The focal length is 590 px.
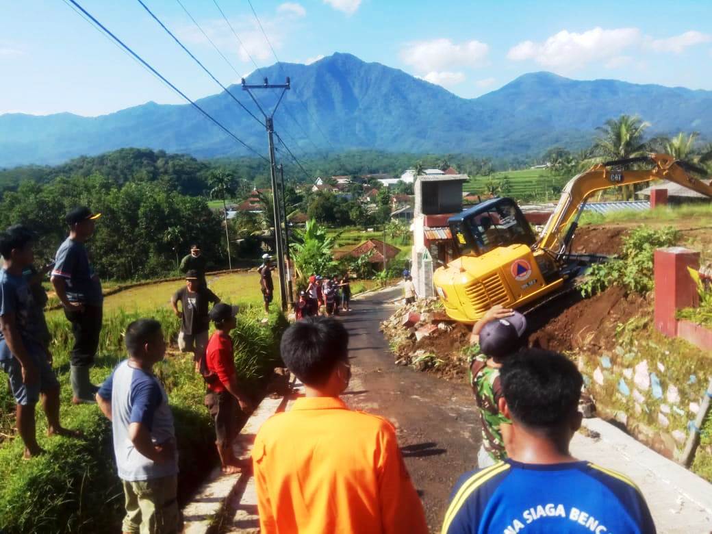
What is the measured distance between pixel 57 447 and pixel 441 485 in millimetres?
3241

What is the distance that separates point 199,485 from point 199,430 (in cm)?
83

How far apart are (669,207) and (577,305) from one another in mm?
11338

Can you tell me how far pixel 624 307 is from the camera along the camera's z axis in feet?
28.6

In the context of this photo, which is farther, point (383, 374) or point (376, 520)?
point (383, 374)

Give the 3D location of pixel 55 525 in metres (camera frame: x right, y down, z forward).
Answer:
(-2.01, 1.73, 3.96)

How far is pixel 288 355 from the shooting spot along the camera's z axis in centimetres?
231

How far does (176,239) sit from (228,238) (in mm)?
6712

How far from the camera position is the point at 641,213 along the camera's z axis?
58.5 ft

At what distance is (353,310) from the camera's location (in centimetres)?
2097

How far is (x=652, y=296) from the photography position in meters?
8.43

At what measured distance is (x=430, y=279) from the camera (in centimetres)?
1853

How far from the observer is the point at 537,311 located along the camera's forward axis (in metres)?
10.7

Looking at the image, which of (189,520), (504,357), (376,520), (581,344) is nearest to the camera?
(376,520)

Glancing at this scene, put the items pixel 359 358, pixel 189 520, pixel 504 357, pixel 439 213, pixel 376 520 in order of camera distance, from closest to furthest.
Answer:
pixel 376 520, pixel 504 357, pixel 189 520, pixel 359 358, pixel 439 213

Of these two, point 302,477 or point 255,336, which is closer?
point 302,477

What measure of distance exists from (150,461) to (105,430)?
5.99 feet

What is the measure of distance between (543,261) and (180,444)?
23.6ft

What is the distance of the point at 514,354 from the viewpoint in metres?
2.20

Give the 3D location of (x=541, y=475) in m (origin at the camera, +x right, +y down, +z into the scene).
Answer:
(0.56, 0.62, 1.77)

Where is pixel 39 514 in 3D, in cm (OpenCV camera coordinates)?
(-206, 161, 386)

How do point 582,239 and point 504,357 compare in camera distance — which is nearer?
point 504,357

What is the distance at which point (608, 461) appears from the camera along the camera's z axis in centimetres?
548
